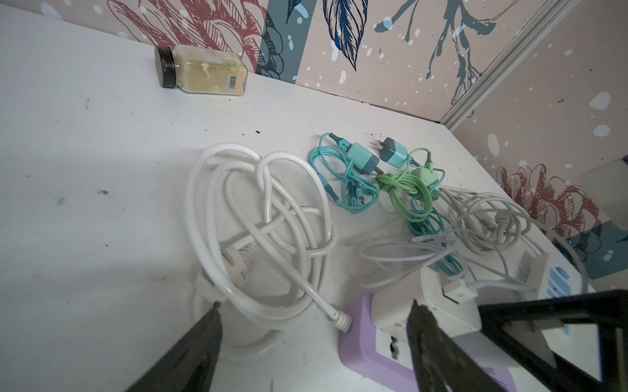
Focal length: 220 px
Would a straight-line move of 6 centimeters from the gripper's fingertips be too short to reach the purple power strip? (yes/no)
Yes
Hey, can you tell me whether the plug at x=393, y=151 is to the left of the gripper? (yes/no)
No
Which direction, right or left, gets the plug over to the spice jar?
Left
